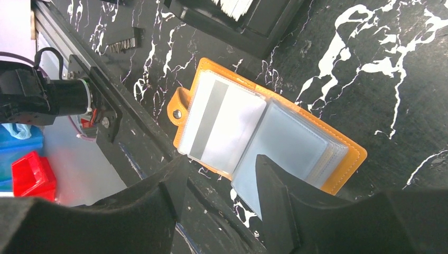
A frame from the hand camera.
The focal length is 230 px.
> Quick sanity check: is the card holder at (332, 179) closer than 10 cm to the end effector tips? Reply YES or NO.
YES
